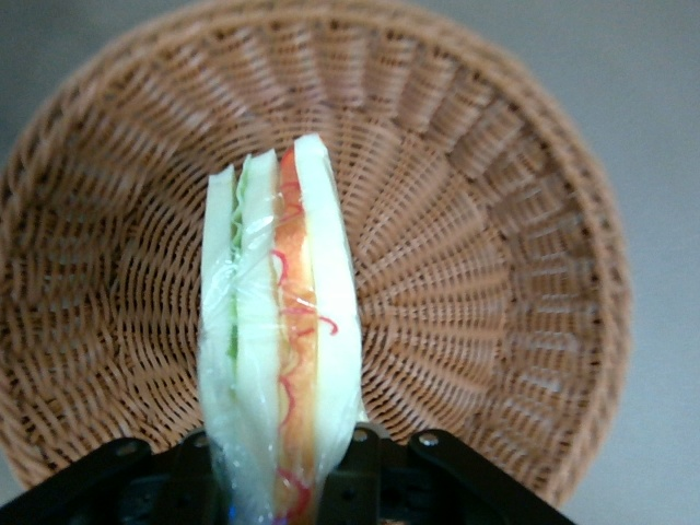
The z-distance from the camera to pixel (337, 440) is 0.107 meters.
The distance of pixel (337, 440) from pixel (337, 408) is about 0.008 meters.
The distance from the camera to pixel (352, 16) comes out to 0.176 meters.
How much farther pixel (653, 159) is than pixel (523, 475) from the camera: 0.035 meters.
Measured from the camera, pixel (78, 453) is 0.204 meters away.
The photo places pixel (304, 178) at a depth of 0.141 meters.
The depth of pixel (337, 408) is 0.110 meters.
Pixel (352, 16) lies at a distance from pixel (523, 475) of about 0.228 meters.
